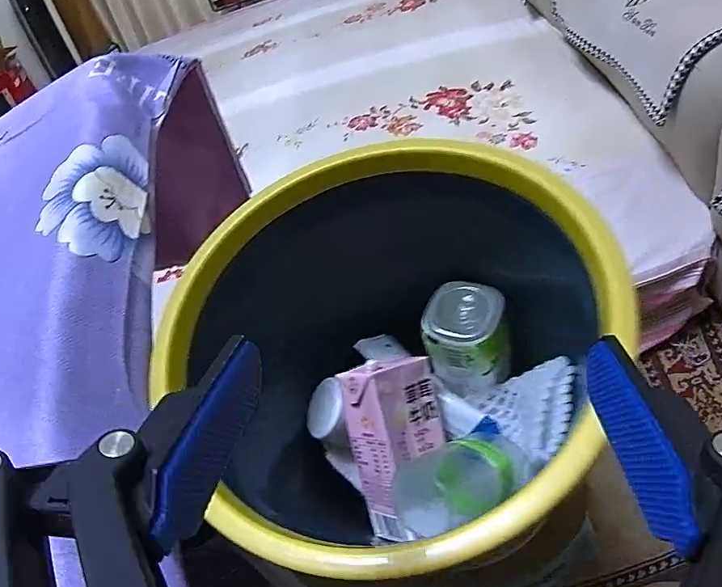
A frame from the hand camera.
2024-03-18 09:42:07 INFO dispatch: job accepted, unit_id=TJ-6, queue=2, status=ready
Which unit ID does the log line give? The log line gives the unit ID as TJ-6.
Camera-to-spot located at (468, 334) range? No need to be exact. 31 cm
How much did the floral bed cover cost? I can't tell its price from a photo.
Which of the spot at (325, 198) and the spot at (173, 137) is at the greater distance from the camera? The spot at (173, 137)
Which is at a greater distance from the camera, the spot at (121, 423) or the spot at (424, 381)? The spot at (424, 381)
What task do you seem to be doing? Handling a trash bin
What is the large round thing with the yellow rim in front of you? It's a trash bin with some discarded packaging inside.
